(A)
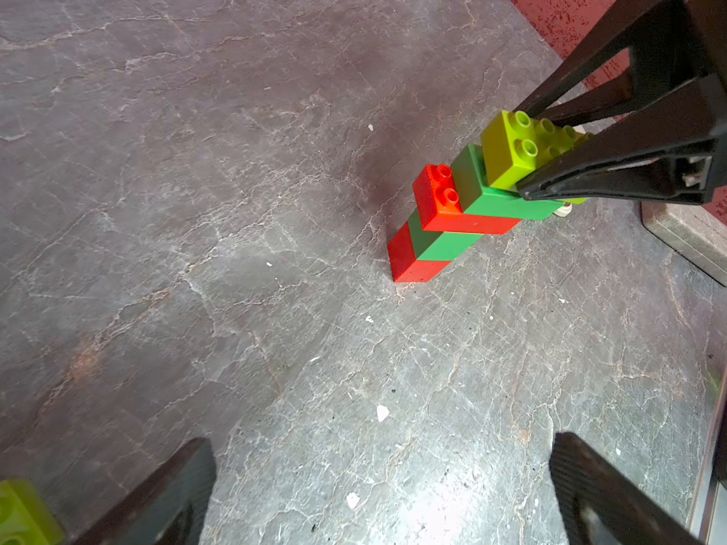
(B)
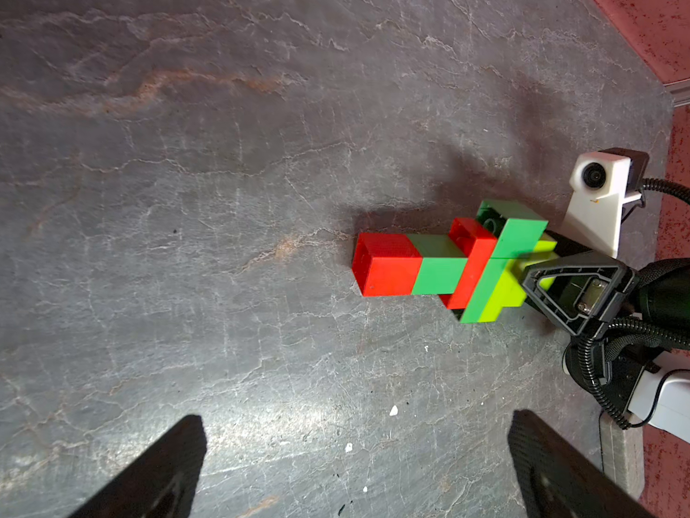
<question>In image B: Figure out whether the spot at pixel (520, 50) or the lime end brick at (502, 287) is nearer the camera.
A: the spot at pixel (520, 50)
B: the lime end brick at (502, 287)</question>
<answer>B</answer>
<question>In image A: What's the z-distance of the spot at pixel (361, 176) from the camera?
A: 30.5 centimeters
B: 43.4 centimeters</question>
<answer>A</answer>
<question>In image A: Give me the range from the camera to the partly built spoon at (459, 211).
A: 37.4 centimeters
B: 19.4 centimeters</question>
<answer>B</answer>
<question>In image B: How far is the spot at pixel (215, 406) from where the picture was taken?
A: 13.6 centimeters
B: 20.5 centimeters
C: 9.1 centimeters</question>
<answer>B</answer>
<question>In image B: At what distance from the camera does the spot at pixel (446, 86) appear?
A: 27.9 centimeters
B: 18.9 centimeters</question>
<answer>A</answer>
